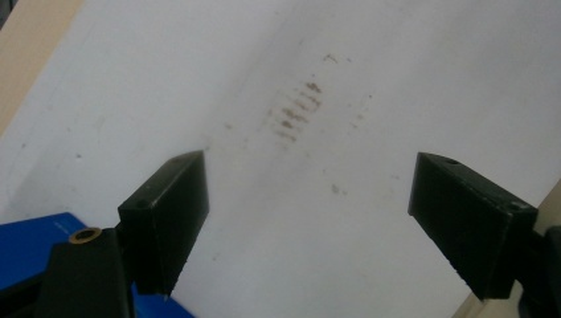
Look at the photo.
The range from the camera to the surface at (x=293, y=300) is 28.8cm.
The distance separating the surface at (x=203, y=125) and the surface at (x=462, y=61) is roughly 26.0cm.
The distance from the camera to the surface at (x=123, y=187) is 30.8cm.
